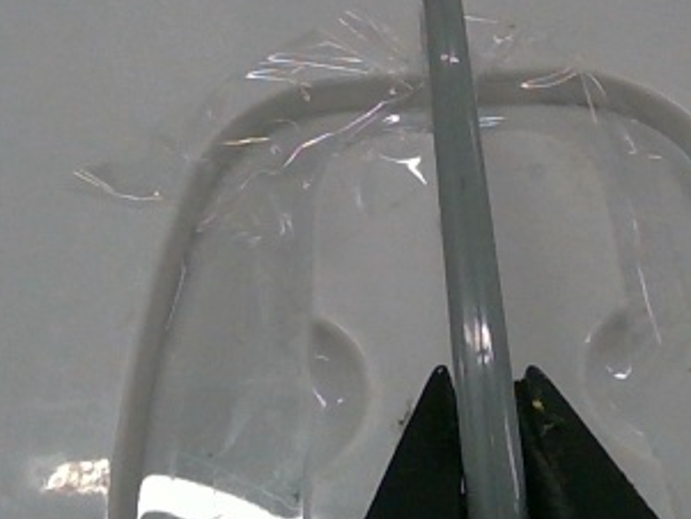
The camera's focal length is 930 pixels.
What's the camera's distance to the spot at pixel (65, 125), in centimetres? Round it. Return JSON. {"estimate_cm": 17}
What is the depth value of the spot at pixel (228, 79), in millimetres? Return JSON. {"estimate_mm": 173}
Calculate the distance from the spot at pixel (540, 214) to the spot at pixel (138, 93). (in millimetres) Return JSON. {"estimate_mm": 77}
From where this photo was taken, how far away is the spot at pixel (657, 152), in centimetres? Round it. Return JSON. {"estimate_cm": 16}
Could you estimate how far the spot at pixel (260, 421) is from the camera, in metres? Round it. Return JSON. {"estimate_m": 0.13}
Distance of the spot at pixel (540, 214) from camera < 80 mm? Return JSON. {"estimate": false}
